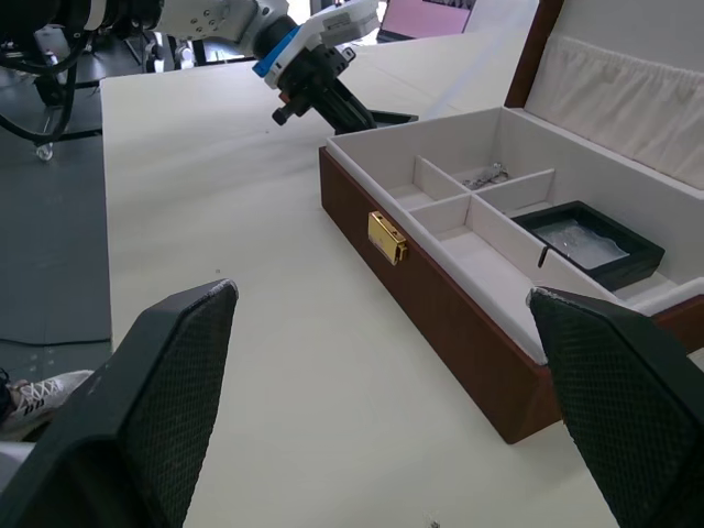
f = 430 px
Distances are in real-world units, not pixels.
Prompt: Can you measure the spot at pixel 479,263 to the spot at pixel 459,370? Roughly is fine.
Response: Roughly 89mm in a straight line.

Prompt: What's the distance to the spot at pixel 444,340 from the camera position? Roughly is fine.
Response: About 214mm.

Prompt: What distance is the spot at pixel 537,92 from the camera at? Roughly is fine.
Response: 357mm or so.

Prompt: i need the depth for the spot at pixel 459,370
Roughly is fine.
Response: Close to 209mm.

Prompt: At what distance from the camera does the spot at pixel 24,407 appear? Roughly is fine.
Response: The spot at pixel 24,407 sits about 962mm away.

